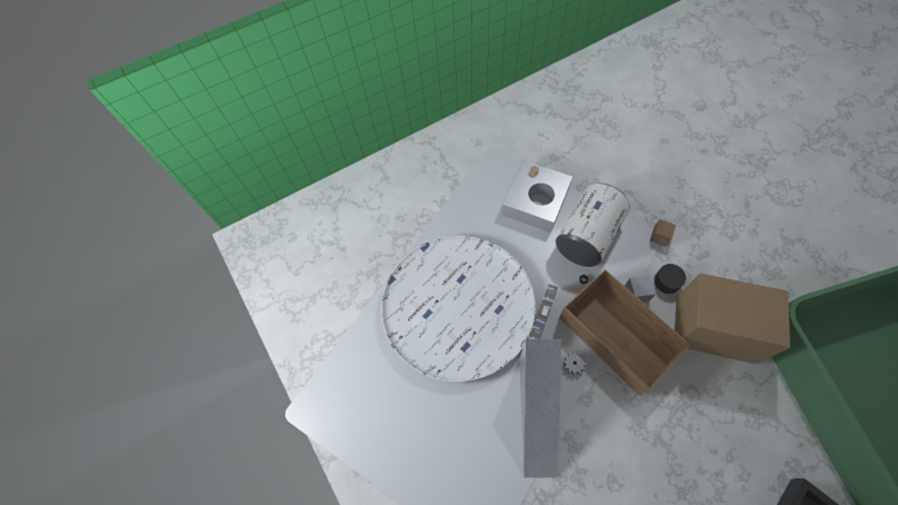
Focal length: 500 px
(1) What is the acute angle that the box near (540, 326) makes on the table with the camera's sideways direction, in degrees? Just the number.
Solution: 67
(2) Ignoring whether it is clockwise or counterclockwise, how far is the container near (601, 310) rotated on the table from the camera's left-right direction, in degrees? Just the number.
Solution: 49
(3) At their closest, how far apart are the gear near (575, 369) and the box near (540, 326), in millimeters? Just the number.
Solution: 41
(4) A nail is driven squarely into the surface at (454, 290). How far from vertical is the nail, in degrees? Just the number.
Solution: 0
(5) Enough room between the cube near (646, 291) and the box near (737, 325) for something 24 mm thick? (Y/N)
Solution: Y.
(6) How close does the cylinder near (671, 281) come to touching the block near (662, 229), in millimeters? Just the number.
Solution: 39
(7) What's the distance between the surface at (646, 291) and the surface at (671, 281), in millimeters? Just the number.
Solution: 48
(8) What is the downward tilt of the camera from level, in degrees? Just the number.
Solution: 64
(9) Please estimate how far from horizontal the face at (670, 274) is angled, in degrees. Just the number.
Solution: 0
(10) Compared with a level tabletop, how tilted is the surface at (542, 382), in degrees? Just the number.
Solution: 33
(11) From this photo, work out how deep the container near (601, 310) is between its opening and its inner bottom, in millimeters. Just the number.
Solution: 43
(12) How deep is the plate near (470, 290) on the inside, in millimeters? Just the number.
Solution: 15
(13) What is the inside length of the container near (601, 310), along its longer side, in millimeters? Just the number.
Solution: 148
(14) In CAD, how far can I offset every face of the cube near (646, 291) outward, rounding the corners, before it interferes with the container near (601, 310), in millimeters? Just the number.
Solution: 6
